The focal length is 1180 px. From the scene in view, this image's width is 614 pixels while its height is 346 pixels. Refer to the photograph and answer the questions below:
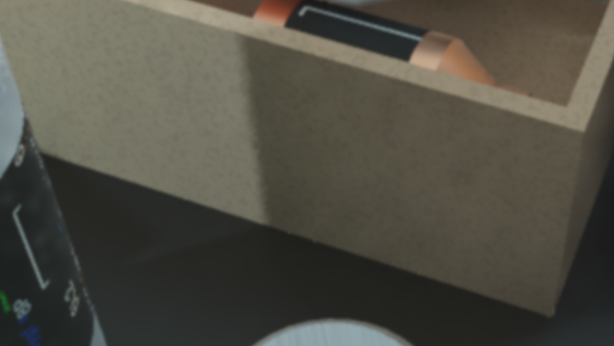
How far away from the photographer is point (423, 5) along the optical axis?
0.631 metres

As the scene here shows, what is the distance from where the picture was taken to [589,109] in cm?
41.9

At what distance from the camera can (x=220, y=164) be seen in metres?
0.526

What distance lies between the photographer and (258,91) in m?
0.476

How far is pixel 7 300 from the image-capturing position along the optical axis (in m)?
0.398

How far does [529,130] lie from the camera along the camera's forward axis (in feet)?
1.390
